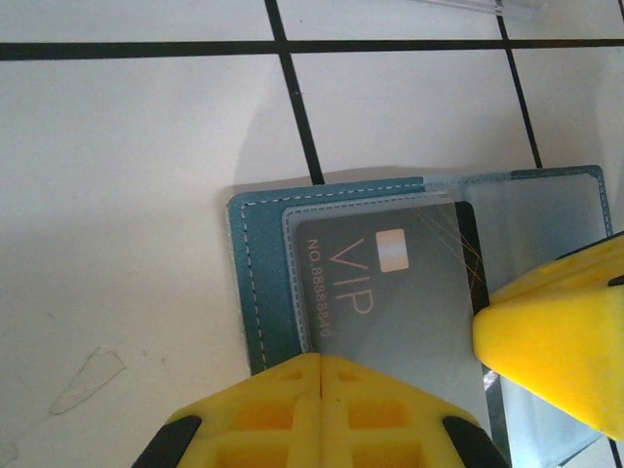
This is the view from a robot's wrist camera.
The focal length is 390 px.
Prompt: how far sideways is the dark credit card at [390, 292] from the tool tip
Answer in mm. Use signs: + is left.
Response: -20

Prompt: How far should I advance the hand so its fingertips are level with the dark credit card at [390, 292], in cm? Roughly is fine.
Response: 2

